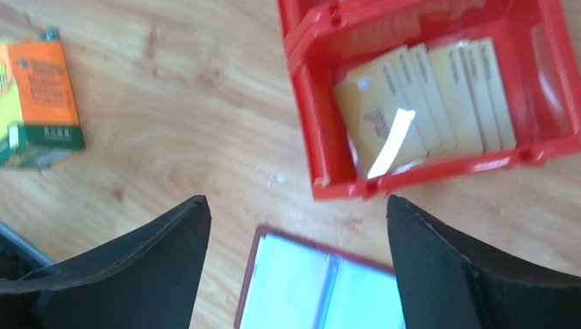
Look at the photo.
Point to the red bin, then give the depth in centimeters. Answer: (x=454, y=166), 22.1 centimetres
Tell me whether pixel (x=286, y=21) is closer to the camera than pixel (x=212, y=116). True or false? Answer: true
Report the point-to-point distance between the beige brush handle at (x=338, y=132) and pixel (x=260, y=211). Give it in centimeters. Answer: can't see any beige brush handle
